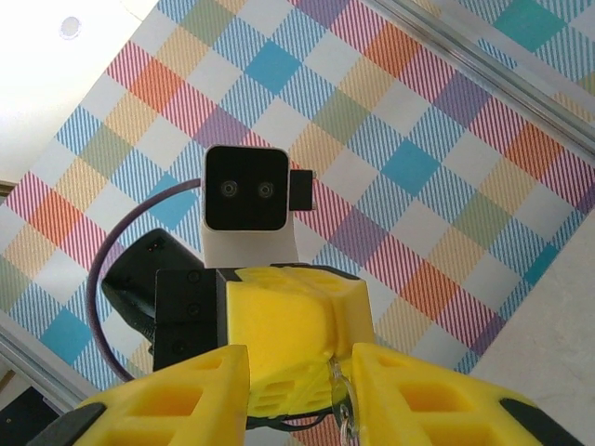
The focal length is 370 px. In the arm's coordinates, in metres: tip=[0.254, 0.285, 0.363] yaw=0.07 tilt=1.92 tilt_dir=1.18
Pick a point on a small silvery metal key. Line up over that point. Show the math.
Small silvery metal key: at (341, 389)
Spot straight below the gripper: (306, 368)
Error right in the image: about 0.000 m
Error up in the image: about 0.003 m
Image right, in the arm's axes = (cos(yaw), sin(yaw)) = (cos(0.07), sin(0.07)) = (0.998, 0.070)
Image up, in the arm's axes = (-sin(yaw), cos(yaw)) = (-0.070, 0.998)
Move = error right * image right + error up * image up = 0.000 * (0.998, 0.070) + 0.003 * (-0.070, 0.998) = (0.000, 0.003) m
New position = tip + move = (0.254, 0.285) + (0.000, 0.003) = (0.254, 0.288) m
Distance to move = sqrt(0.000^2 + 0.003^2) = 0.003 m
Lined up already (within 0.02 m)? 0.003 < 0.02, so yes
